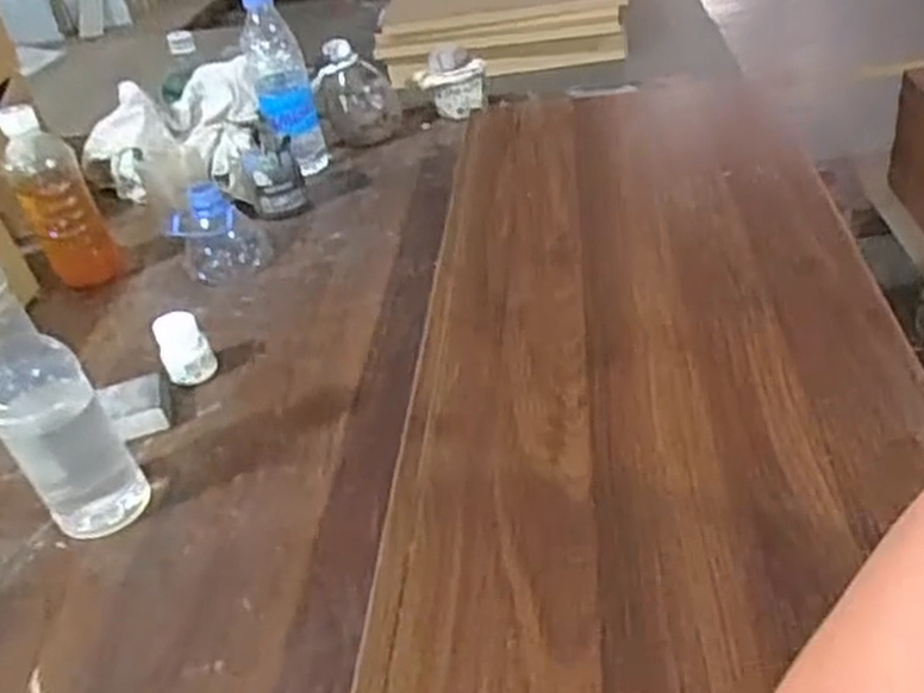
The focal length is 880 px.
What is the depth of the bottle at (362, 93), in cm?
114.6
